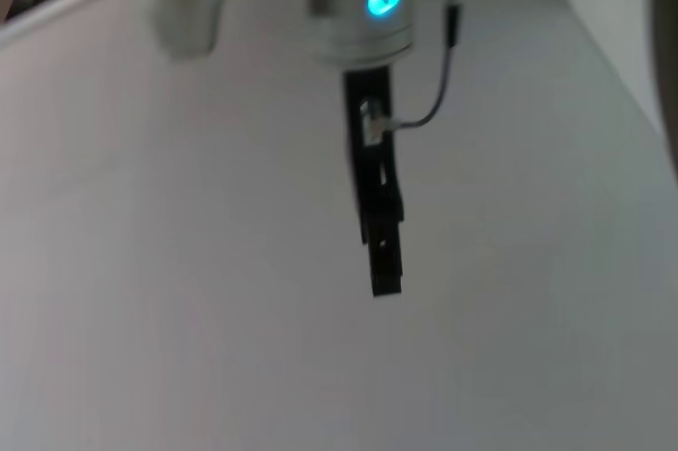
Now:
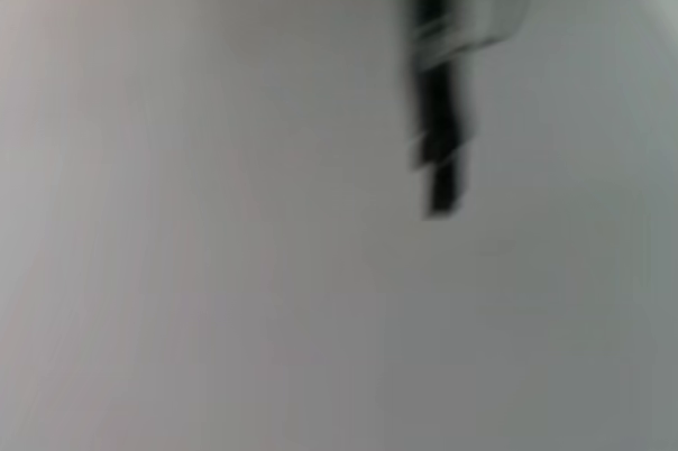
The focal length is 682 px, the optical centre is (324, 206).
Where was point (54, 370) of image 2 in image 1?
out of view
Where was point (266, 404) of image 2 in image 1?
out of view
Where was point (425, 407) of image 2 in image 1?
out of view
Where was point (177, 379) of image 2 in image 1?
out of view
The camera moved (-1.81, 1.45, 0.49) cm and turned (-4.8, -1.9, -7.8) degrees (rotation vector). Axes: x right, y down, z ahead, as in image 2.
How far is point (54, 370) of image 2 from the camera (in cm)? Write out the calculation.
Same point in image 1: out of view, so can't triangulate
Estimated depth ≈ 46.9 cm
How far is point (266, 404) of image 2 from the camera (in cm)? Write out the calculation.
Same point in image 1: out of view, so can't triangulate
Estimated depth ≈ 42.5 cm
